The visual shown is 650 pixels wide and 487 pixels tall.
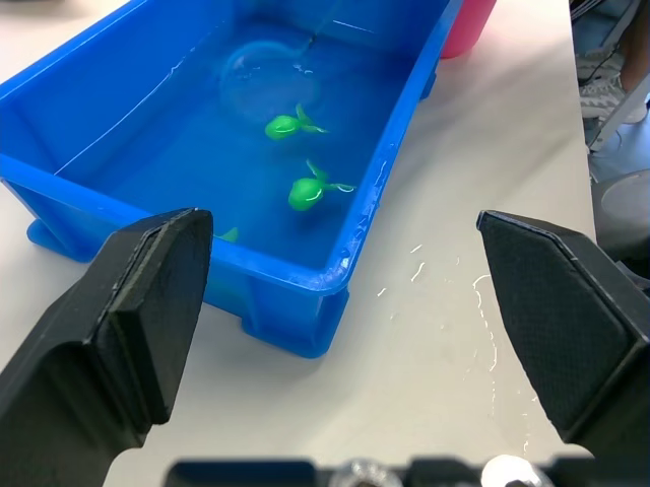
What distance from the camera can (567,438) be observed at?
69 millimetres

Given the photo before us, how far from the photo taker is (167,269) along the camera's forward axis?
6.6 centimetres

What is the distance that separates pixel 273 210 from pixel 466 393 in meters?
0.15

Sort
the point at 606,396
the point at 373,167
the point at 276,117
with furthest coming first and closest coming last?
the point at 276,117, the point at 373,167, the point at 606,396

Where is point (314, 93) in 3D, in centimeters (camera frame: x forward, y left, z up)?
(30.8, 0.5, 11.4)

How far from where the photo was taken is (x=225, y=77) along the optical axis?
1.013ft

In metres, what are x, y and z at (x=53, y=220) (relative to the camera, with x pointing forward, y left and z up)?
(0.195, 0.132, 0.010)

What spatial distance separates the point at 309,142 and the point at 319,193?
2.08 inches

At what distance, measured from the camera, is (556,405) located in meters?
0.07

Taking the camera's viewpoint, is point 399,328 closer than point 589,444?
No

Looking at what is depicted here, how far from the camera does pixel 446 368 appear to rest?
213 mm

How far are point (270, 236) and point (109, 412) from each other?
0.596ft

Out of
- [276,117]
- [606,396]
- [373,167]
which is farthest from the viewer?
[276,117]

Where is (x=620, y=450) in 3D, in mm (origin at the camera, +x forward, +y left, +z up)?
(60, -46, -32)

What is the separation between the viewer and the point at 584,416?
0.07 metres

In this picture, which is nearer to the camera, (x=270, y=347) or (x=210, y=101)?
(x=270, y=347)

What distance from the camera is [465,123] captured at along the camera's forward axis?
337mm

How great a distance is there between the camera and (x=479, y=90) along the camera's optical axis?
36.4 cm

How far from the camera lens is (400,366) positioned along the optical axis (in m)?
0.21

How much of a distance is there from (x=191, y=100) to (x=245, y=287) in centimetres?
18.4

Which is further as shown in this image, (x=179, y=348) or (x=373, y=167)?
(x=373, y=167)

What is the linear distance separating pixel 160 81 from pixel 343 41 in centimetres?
16.1

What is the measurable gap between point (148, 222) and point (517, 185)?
0.29 meters
